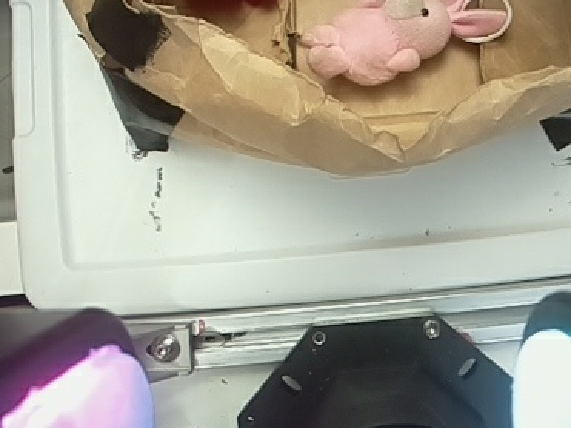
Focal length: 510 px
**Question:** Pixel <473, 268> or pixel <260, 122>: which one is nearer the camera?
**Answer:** Pixel <260, 122>

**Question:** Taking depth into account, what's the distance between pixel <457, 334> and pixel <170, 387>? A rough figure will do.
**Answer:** 17 cm

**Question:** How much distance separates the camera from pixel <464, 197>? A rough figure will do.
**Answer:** 28 cm

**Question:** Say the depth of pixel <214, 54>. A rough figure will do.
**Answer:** 17 cm

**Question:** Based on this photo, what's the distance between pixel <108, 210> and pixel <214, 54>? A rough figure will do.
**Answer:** 16 cm

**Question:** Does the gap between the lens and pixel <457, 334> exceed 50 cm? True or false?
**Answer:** False

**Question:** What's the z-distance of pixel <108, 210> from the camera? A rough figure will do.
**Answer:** 30 cm

